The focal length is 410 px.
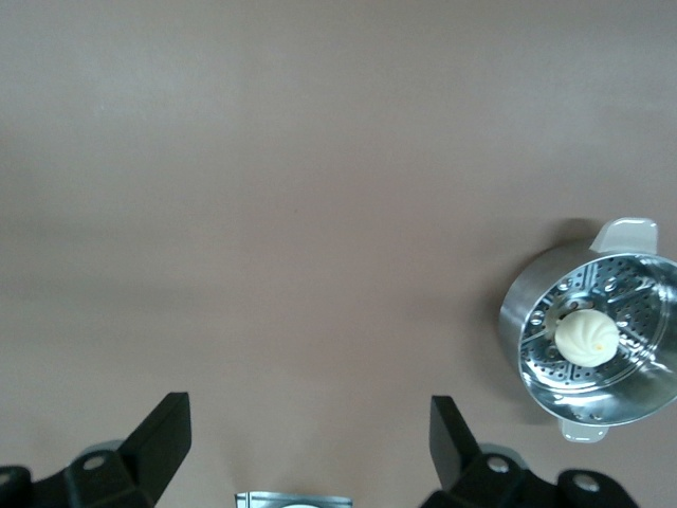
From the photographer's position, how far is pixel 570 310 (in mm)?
569

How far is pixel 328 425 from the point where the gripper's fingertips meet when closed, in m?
0.528

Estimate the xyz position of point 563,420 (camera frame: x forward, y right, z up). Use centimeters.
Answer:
(55.8, 30.5, -22.7)

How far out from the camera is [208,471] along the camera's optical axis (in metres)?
0.681

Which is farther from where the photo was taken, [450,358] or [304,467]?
[304,467]

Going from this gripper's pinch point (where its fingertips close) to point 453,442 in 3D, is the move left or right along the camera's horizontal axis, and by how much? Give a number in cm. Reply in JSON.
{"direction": "right", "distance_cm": 4.4}

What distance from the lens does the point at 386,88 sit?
0.502 meters

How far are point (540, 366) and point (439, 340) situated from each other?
0.495 ft

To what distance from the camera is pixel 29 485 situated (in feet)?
0.322

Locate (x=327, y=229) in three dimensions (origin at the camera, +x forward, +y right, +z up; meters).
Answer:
(0.555, -0.019, 0.036)

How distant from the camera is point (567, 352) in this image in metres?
0.563

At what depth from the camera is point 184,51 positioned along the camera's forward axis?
19.54 inches

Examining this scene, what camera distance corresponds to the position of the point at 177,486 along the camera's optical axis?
0.691 m

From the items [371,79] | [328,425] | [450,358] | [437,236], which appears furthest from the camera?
[328,425]

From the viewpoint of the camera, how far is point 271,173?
53.5cm

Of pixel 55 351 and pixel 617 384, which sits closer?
pixel 617 384

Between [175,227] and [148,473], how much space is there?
1.598ft

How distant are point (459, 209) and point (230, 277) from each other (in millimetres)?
330

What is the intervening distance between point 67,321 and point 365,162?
1.636ft

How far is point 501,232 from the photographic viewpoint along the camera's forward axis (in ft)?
1.802

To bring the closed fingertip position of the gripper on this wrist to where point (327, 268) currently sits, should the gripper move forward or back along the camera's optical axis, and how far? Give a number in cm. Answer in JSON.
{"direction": "forward", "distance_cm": 40.7}

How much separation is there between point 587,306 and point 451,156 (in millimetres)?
287

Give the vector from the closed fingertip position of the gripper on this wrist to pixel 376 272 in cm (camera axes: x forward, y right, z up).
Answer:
(40.7, 5.9, 3.6)

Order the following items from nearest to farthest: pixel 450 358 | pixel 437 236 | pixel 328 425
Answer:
1. pixel 437 236
2. pixel 450 358
3. pixel 328 425

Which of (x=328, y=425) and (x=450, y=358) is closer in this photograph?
(x=450, y=358)

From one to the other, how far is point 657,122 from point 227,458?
0.785 meters

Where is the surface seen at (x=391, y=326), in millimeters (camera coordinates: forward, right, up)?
(594, 73, -103)
